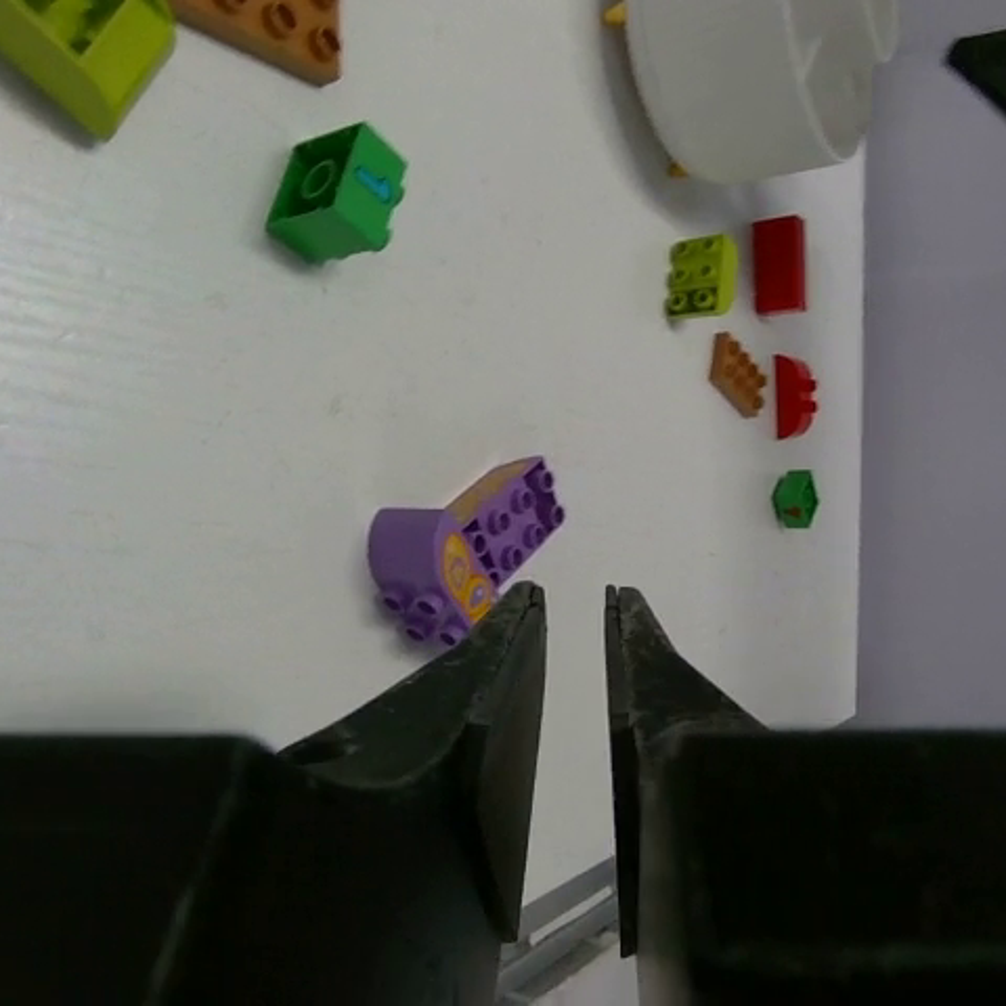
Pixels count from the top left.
Would tapping the orange lego at (734, 372) from the right move it closer to the middle of the image?
A: yes
B: no
Answer: A
A robot must reject the incorrect claim about distance to the camera. Which does it reject: the green brick at (338, 198) is nearer or the yellow-green lego at (701, 281) is nearer?
A: the yellow-green lego is nearer
B: the green brick is nearer
Answer: A
If the green brick at (338, 198) were knocked directly away from the orange lego at (734, 372), would it slide toward the right or left edge of the picture?
A: left
B: right
Answer: A
Suppose the image is cut down the middle and the two halves trade places. Would the yellow-green lego at (701, 281) then sit in the right-hand half?
A: yes
B: no
Answer: B
If the wrist camera rolled 180 degrees about its lens axis, on which side of the green brick at (338, 198) would the yellow-green lego at (701, 281) appear, left or right?
A: right
B: left
Answer: B
If the arm drove the camera straight at either of the orange lego at (734, 372) or the green brick at (338, 198) at the same speed, which would leave less time to stop before impact?
A: the green brick
B: the orange lego
Answer: A
